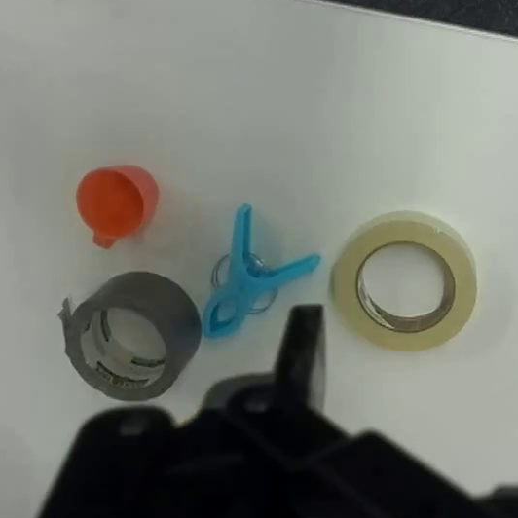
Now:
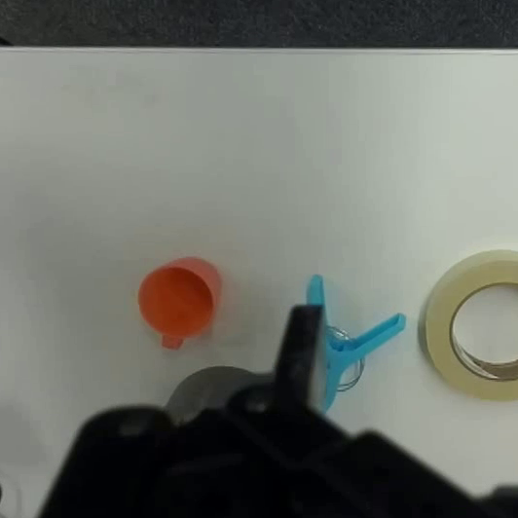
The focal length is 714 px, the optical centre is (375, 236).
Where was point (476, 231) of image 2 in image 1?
[398, 190]
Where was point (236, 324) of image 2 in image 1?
[166, 235]
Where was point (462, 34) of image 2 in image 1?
[466, 7]
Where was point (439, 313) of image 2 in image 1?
[350, 258]
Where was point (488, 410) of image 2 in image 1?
[384, 356]
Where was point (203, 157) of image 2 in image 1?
[158, 75]
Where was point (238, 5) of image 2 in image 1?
out of view
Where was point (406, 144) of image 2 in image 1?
[346, 98]
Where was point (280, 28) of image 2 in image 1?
out of view
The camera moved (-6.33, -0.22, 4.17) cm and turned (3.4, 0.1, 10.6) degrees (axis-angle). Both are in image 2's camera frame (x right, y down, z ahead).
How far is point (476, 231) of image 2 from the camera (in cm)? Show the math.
Match in image 1: (398, 190)
Lens distortion: small
Corrected for the turn = (398, 190) rotated by (-3.4, -0.1, -10.6) degrees = (392, 229)
Parallax in x = 392 − 476 = -84 px
Pixels from centre = 392 − 375 = 17 px
Depth = (focal length × move right − pixels from centre × move ahead) ÷ parallax = (714 × (-6.33) − 17 × 4.17) ÷ (-84) = (-4519.62 − 70.89) ÷ (-84) = -4590.51 ÷ (-84) = 54.6 cm
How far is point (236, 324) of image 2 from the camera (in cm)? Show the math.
Match in image 1: (166, 235)
Lens distortion: small
Corrected for the turn = (166, 235) rotated by (-3.4, -0.1, -10.6) degrees = (171, 316)
Parallax in x = 171 − 236 = -65 px
Pixels from centre = 171 − 375 = -204 px
Depth = (focal length × move right − pixels from centre × move ahead) ÷ parallax = (714 × (-6.33) − (-204) × 4.17) ÷ (-65) = (-4519.62 − (-850.68)) ÷ (-65) = -3668.94 ÷ (-65) = 56.4 cm
